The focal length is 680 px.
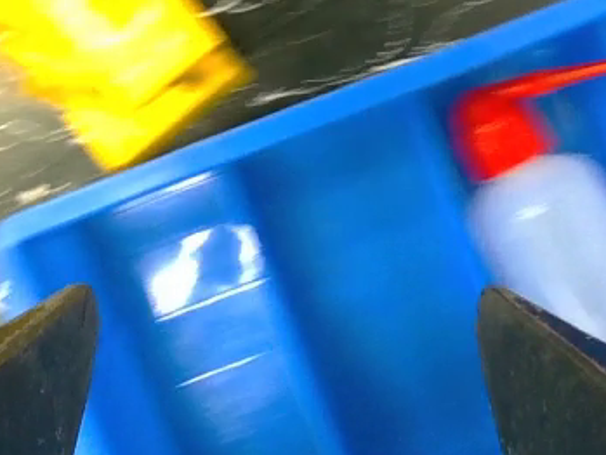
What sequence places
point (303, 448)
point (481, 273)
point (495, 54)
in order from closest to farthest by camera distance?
point (495, 54), point (481, 273), point (303, 448)

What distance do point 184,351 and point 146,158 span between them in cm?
9.6

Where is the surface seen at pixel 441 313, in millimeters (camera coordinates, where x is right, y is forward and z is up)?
(68, 334, -42)

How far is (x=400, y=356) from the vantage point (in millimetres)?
336

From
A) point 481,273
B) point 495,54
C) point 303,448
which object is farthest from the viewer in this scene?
point 303,448

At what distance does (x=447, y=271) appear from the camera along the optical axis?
33.1 centimetres

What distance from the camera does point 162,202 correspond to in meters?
0.326

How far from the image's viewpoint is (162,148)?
33.1 centimetres

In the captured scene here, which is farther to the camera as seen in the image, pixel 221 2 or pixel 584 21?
pixel 221 2

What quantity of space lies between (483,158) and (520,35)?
59mm

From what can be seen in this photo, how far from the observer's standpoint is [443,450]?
1.112 ft

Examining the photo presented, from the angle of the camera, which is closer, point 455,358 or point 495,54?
point 495,54

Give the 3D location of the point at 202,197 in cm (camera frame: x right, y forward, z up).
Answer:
(-4.8, 32.6, 1.5)

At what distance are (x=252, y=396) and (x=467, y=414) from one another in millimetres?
107

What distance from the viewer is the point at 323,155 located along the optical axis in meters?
0.325

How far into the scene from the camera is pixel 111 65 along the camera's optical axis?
9.37 inches

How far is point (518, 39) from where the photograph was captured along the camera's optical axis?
245mm

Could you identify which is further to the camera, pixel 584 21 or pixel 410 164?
pixel 410 164

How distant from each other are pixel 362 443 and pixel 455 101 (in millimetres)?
172

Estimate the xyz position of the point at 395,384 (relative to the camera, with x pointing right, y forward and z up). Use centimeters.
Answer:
(4.5, 33.8, -7.7)

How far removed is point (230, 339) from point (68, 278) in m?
0.082

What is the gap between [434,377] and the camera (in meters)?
0.337

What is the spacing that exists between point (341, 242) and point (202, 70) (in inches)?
4.10
